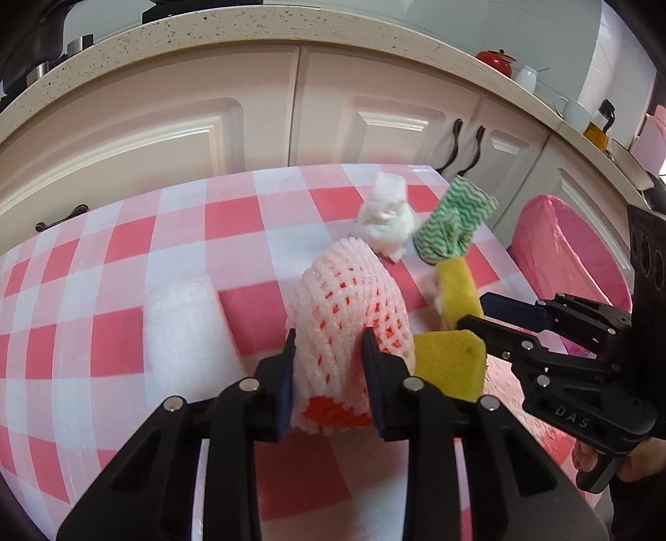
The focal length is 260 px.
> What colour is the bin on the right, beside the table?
The bin is pink.
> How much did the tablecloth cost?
Can't tell from the photo.
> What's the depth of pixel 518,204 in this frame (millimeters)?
534 mm.
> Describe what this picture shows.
Black gripper jaws reach around something reddish in a white foam net on a checked tablecloth, with yellow sponges, crumpled cloths and a second black gripper nearby, in a kitchen with cream cabinets.
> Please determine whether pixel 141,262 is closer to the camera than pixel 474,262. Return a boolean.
True
